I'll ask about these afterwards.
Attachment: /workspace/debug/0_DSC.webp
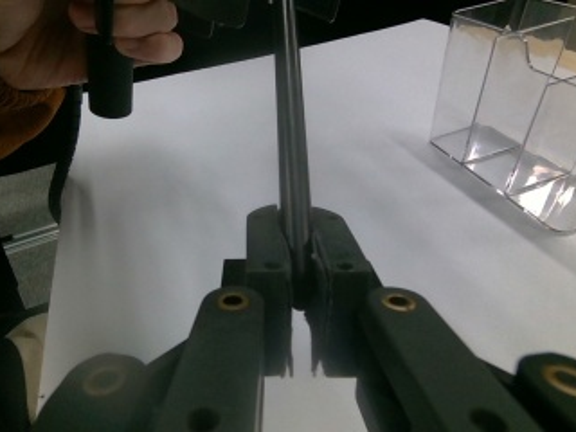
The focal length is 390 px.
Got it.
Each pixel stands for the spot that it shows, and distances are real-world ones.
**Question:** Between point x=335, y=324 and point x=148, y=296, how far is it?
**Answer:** ~7.2 in

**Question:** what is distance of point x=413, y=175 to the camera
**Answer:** ~11.9 in

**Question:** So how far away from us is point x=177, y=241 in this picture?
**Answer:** ~10.5 in

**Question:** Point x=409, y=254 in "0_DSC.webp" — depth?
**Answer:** ~9.7 in

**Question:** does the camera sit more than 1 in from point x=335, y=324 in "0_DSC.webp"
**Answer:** yes

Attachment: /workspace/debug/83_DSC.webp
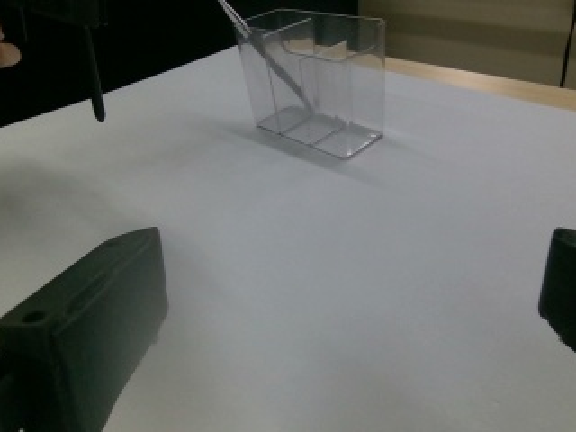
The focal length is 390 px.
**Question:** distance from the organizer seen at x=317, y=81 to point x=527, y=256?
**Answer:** ~7.7 in

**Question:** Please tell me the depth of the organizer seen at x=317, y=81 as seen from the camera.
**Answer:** ~12.1 in

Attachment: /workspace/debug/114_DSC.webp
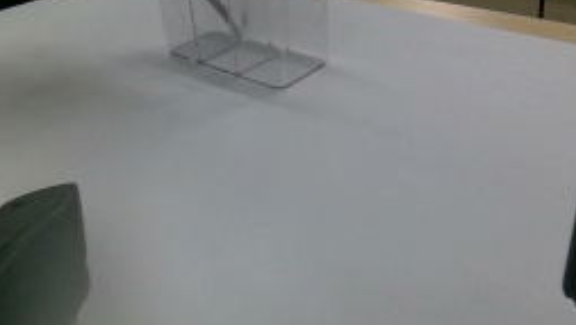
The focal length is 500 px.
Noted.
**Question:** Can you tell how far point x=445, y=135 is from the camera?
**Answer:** ~11.6 in

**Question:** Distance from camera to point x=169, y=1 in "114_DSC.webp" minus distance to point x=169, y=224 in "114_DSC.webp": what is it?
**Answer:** ~5.4 in

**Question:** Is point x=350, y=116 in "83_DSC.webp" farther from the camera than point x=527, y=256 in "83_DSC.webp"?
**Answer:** yes

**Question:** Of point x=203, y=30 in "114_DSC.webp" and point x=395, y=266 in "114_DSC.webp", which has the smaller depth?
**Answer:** point x=395, y=266 in "114_DSC.webp"

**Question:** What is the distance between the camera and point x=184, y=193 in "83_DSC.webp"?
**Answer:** ~13.1 in

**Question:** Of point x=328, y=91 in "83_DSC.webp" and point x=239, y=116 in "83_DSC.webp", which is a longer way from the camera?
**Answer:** point x=239, y=116 in "83_DSC.webp"

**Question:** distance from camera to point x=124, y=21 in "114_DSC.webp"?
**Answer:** ~19.4 in

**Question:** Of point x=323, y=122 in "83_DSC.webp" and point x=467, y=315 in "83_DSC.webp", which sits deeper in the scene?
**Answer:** point x=323, y=122 in "83_DSC.webp"

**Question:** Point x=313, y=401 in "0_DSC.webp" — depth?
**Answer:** ~7.1 in

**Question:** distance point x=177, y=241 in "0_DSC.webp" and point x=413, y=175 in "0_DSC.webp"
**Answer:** ~7.1 in

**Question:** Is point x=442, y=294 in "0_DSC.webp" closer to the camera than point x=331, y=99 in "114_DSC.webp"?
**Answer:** yes

